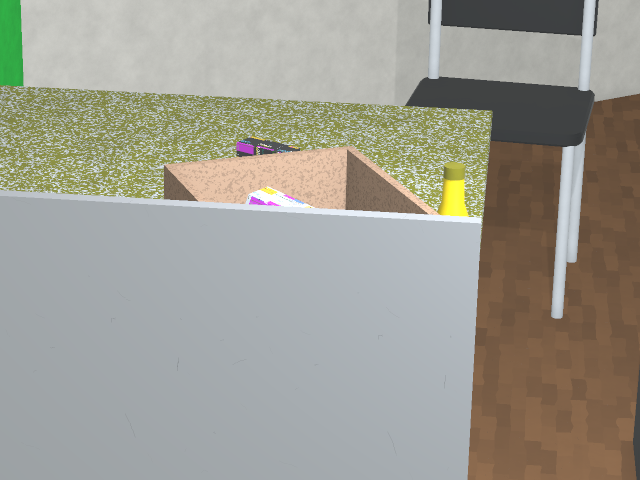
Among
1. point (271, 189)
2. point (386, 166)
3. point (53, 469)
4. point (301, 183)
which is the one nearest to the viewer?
point (53, 469)

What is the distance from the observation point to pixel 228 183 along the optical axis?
9.173 feet

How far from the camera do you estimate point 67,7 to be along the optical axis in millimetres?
5047

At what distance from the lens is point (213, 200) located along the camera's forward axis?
279.6 centimetres

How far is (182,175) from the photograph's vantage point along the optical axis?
271.7 cm

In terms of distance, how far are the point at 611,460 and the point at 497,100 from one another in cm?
111.6

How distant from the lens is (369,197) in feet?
9.13

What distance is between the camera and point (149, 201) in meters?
2.21

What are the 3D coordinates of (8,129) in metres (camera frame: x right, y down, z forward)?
(-0.578, -0.205, 3.471)

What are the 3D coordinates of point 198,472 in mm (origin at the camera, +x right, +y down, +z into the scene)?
(-151, 288, 2318)

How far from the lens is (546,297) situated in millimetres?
4601

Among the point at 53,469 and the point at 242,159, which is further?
the point at 242,159

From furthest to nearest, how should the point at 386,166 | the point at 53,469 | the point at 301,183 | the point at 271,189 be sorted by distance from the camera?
the point at 386,166
the point at 301,183
the point at 271,189
the point at 53,469

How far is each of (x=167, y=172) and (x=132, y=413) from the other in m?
0.55

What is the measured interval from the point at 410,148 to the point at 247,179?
0.67 metres

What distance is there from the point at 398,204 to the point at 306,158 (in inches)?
8.30

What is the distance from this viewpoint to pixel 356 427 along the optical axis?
2.27 metres

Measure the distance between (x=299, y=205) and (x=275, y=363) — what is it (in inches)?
16.75

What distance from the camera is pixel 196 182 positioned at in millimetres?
2776

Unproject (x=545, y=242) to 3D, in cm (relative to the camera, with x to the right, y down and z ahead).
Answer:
(59.8, 0.7, 496.0)

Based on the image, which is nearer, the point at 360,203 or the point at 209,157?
the point at 360,203

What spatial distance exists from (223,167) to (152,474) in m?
0.61

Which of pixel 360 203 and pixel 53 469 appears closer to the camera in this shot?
pixel 53 469
